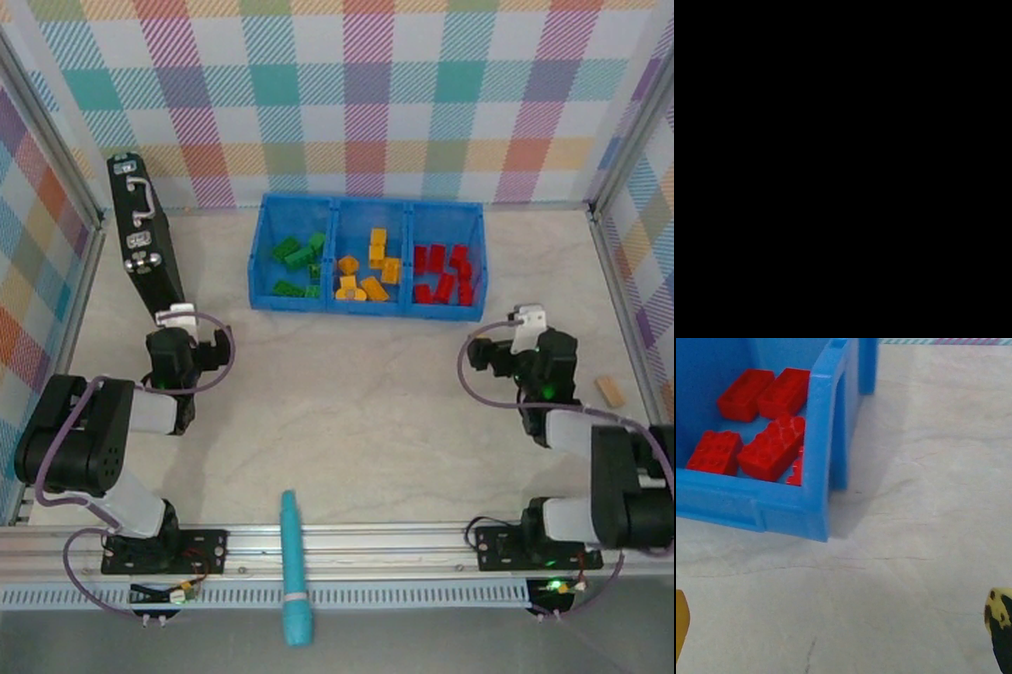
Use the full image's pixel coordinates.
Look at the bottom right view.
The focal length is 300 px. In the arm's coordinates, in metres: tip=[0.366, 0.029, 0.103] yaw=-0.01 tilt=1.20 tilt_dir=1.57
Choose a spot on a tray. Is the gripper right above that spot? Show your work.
Tray: at (706, 502)
Going straight down, the gripper lands at: (841, 669)
Offset right in the picture ≈ -0.080 m
Offset up in the picture ≈ 0.081 m
Picture right, in the arm's axes = (cos(yaw), sin(yaw)) = (cos(-0.01), sin(-0.01)) = (1.000, -0.010)
Picture up, in the arm's axes = (-sin(yaw), cos(yaw)) = (0.010, 1.000)
Move = offset right × picture right + offset up × picture up = -0.080 × (1.000, -0.010) + 0.081 × (0.010, 1.000) = (-0.079, 0.082) m
Target = tip + move = (0.366, 0.029) + (-0.079, 0.082) = (0.287, 0.111) m
Length of the move = √((-0.079)² + 0.082²) = 0.114 m
Lined up (within 0.02 m)? 0.114 ≥ 0.02, so no
